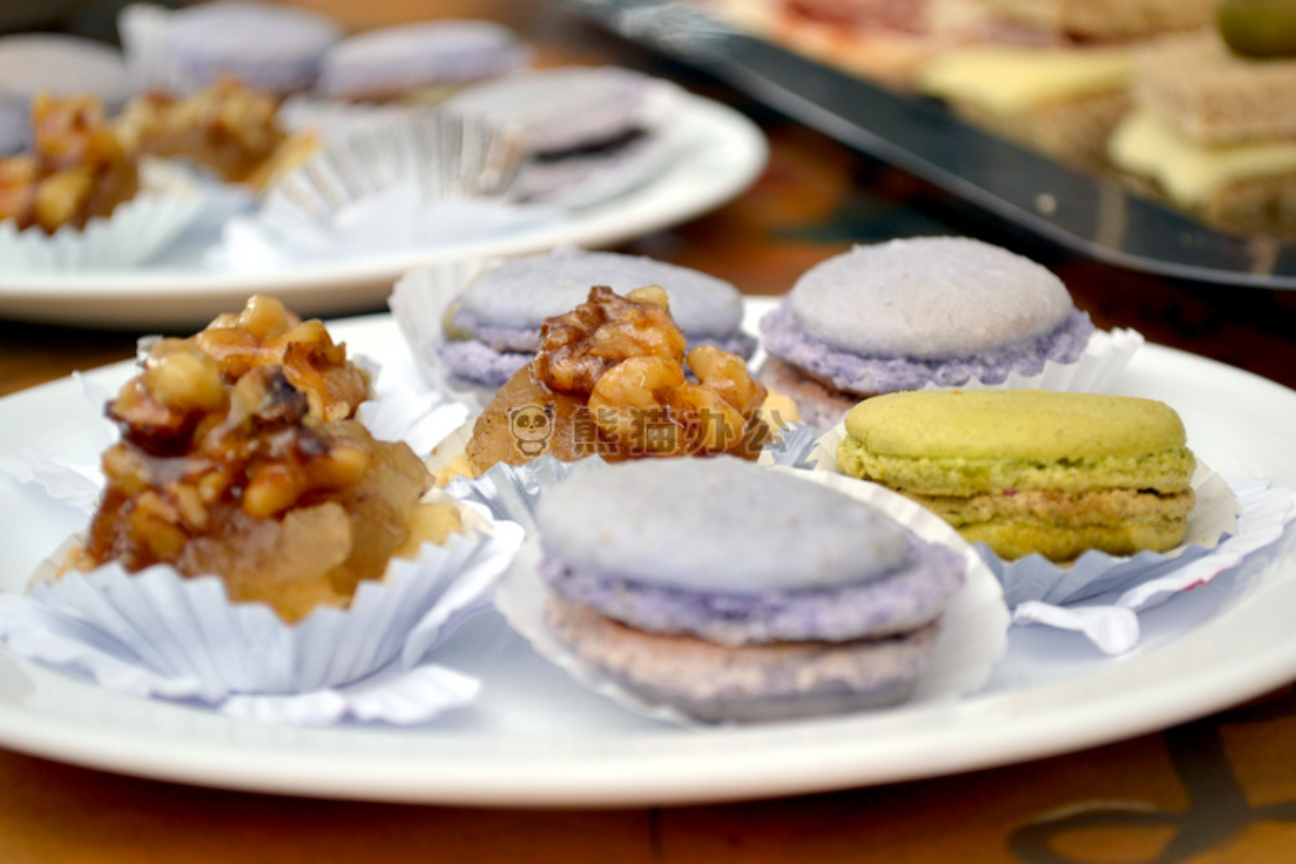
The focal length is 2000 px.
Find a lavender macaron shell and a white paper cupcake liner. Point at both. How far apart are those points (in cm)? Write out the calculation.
Lavender macaron shell: at (776, 608), depth ≈ 21.1 cm
White paper cupcake liner: at (937, 683), depth ≈ 22.3 cm
Difference across the image ≈ 2.1 cm
Depth difference = 22.3 - 21.1 = 1.2 cm
Straight-line distance = sqrt(difference across the image^2 + depth difference^2) = sqrt(2.1^2 + 1.2^2) = 2.4 cm
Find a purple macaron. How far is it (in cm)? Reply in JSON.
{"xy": [738, 587], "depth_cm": 21.0}
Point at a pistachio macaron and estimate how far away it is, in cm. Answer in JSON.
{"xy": [1030, 466], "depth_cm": 24.1}
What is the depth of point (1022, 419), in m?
0.24
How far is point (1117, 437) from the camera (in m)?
0.24
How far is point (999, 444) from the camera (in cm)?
24.0
